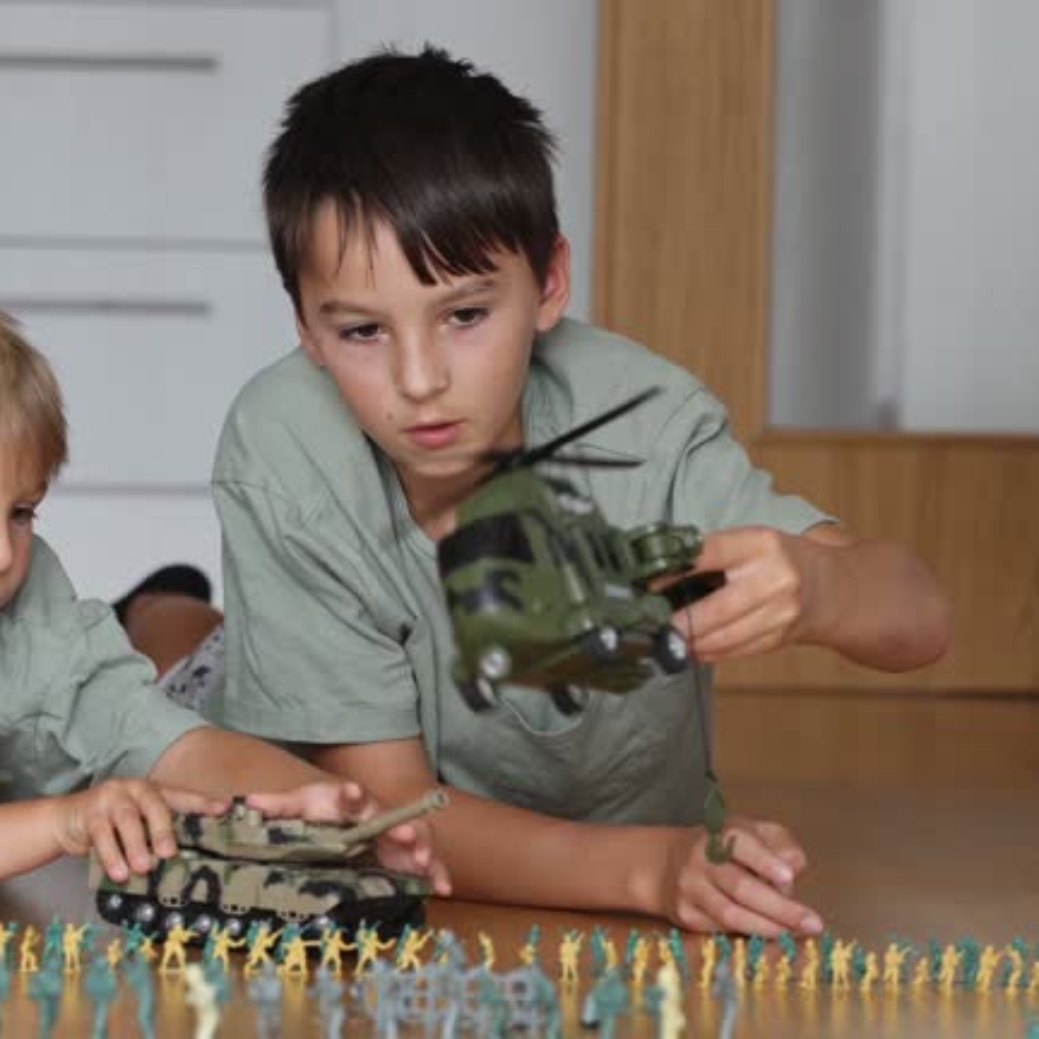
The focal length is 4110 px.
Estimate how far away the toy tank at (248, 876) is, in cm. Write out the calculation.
Edge pixels: (95, 892), (429, 887)
True size ≈ 14.9 cm
Size in the image = √((429 - 95)² + (892 - 887)²) = 334 px
Distance from the camera = focal length · true size / size in the image = 4110 · 14.9 / 334 = 183.4 cm
